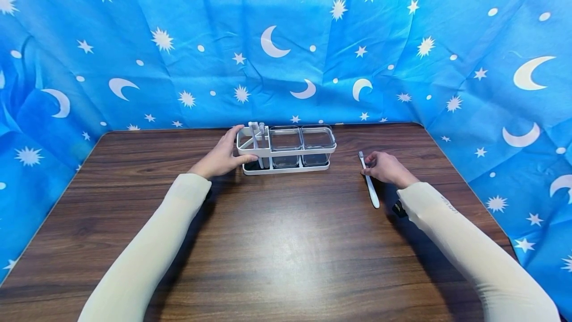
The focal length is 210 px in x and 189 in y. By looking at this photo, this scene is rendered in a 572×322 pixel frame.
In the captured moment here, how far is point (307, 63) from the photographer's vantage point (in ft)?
1.677

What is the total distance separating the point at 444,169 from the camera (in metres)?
0.581

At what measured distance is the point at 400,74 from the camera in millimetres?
562

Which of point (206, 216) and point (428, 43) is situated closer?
point (206, 216)

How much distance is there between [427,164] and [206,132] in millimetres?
652

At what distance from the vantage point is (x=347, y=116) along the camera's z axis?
0.639m

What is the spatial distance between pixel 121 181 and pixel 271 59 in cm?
50.2

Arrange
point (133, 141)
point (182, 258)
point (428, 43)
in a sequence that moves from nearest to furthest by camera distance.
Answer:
point (182, 258) < point (428, 43) < point (133, 141)

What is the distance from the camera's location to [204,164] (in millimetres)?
419

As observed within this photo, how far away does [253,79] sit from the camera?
548mm

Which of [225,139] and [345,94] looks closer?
[225,139]

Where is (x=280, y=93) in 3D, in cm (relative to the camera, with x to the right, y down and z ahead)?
(-2.8, -20.3, 57.8)

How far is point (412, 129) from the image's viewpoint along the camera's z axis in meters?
0.682

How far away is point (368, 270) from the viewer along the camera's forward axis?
0.408 m

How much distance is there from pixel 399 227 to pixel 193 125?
630mm

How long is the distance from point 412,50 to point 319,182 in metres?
0.433

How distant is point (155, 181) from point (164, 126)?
206 millimetres

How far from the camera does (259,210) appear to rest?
483 mm

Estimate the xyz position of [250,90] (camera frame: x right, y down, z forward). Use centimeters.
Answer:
(-10.7, -20.9, 56.9)

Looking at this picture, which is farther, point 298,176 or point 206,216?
point 298,176

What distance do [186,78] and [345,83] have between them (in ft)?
1.341

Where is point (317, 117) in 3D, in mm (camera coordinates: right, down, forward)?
(79, -142, 627)

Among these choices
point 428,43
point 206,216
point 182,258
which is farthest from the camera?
point 428,43
